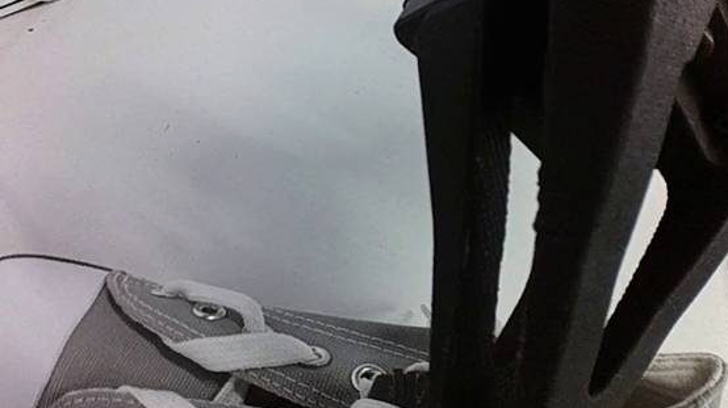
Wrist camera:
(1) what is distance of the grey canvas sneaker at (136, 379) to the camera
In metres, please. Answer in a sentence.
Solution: The range from the camera to the grey canvas sneaker at (136, 379) is 0.094 m.
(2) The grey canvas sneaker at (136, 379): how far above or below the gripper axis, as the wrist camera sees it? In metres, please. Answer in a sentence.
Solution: The up/down offset of the grey canvas sneaker at (136, 379) from the tool axis, in the gripper's frame, is 0.006 m down.
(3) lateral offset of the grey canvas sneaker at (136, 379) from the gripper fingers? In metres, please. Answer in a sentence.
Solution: Laterally, the grey canvas sneaker at (136, 379) lies away from the gripper tips by 0.073 m to the left.
